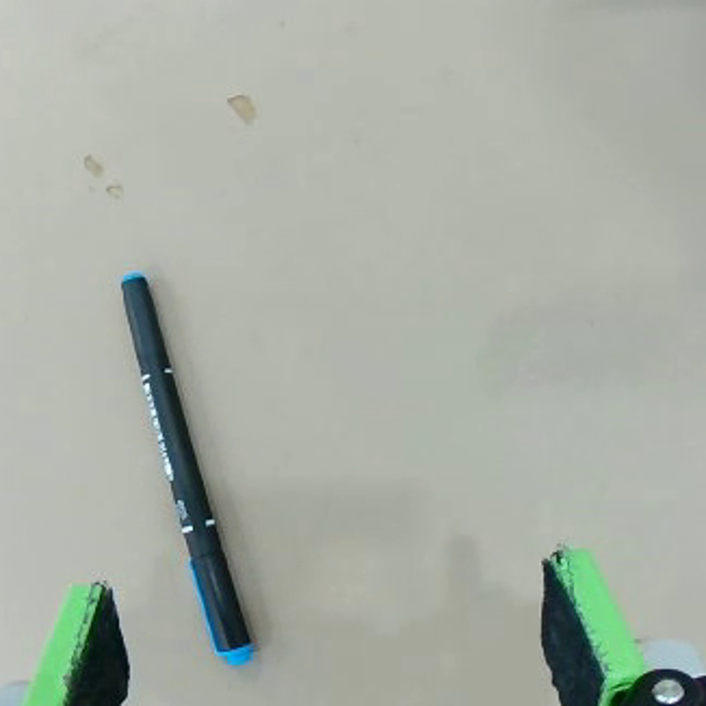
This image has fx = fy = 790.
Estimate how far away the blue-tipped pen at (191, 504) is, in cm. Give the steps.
Real size ≈ 13.0 cm
Opposite edges: (126, 275), (237, 663)
Size in the image = √((237 - 126)² + (663 - 275)²) = 404 px
Distance = focal length × real size / size in the image = 790 × 13.0 / 404 = 25.4 cm
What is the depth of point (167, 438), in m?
0.246
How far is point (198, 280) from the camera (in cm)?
25.9
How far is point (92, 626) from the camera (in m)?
0.127
